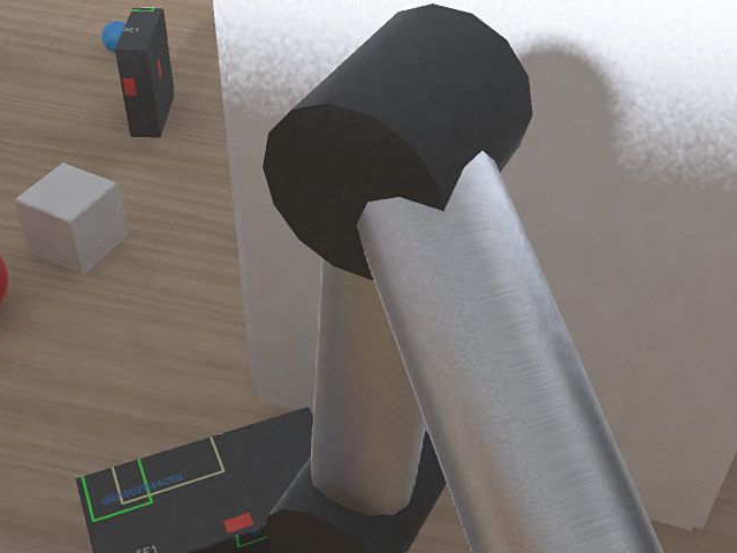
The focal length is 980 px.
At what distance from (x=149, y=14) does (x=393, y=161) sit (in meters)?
0.677

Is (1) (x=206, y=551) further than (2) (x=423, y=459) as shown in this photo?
Yes

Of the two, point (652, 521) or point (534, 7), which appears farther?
point (652, 521)

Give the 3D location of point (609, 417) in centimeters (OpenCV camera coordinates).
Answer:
(13.4, 7.9, 54.7)

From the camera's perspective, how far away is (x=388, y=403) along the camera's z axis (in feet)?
1.072

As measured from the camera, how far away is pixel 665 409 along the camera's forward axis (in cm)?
52.8

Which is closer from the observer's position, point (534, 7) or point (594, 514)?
point (594, 514)

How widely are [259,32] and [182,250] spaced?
32.8 cm

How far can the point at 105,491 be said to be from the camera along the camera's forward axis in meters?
0.510

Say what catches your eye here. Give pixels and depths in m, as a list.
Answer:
- block (71, 218): 0.707 m
- box (145, 72): 0.829 m

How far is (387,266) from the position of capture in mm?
250

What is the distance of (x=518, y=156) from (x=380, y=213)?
0.718 feet

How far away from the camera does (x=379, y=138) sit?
240mm

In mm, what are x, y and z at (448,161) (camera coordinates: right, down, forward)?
(20, -29, 245)

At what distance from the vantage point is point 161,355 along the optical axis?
68.3 centimetres

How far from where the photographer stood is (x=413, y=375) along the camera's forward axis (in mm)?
245

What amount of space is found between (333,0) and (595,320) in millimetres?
208

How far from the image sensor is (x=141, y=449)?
2.044 ft
